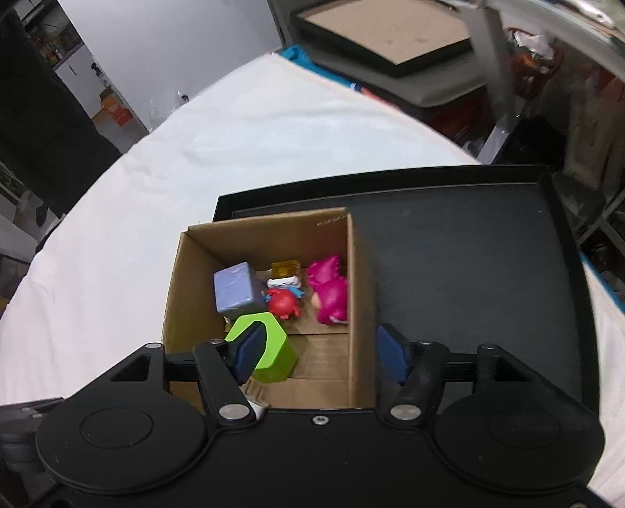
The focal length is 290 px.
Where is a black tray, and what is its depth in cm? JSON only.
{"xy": [469, 249], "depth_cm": 27.0}
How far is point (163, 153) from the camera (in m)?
0.466
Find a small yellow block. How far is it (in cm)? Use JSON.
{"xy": [285, 267], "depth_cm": 27.5}
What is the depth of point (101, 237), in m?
0.414
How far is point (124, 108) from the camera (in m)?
1.428
